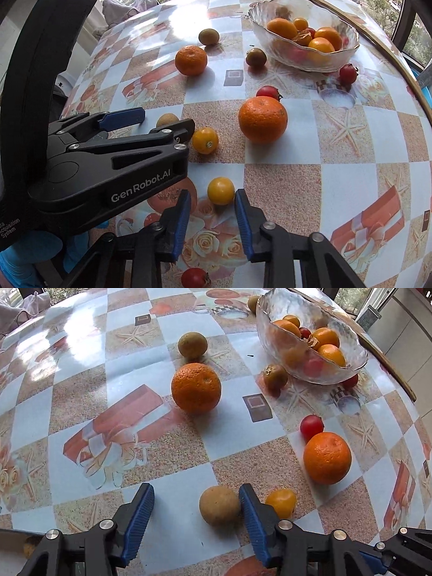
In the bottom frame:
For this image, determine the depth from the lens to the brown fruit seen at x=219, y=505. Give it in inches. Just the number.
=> 4
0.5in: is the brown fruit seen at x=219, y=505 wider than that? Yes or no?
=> yes
